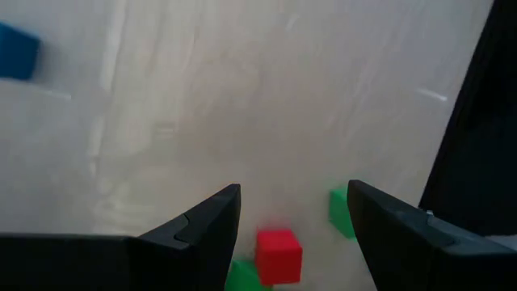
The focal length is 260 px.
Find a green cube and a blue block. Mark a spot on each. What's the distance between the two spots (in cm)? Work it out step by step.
Green cube: pixel (340, 218), depth ≈ 20.4 cm
Blue block: pixel (18, 43), depth ≈ 14.3 cm
Difference in the image plane ≈ 22.6 cm
Depth difference = 20.4 - 14.3 = 6.1 cm
Distance = √(difference in the image plane² + depth difference²) = √(22.6² + 6.1²) = 23.4 cm
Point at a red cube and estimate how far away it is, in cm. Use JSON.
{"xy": [279, 247], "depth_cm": 18.9}
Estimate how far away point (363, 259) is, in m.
0.237
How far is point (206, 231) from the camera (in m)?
0.065
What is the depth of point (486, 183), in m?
0.247
